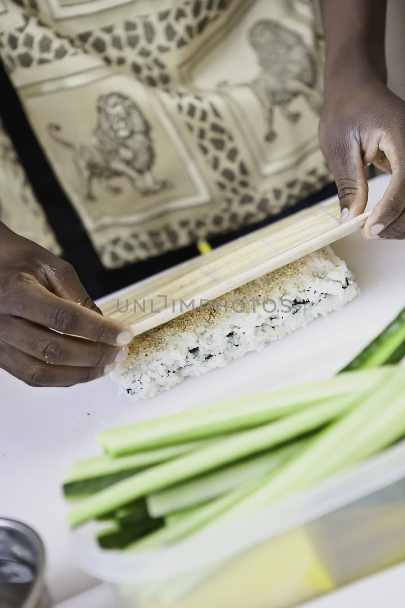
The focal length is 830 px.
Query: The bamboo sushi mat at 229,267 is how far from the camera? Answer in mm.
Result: 618
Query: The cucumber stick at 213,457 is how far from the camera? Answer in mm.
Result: 416
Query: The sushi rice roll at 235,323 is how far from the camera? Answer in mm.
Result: 591
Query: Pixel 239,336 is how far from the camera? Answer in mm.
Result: 596
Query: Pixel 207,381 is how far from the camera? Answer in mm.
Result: 596
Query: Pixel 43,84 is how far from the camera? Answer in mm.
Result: 749
